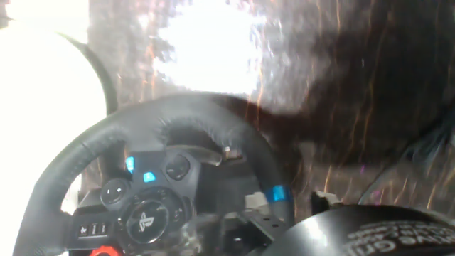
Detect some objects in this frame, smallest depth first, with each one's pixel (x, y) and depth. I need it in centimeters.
- black gaming steering wheel: [45, 230]; 31.6 cm
- white round object: [50, 93]; 44.6 cm

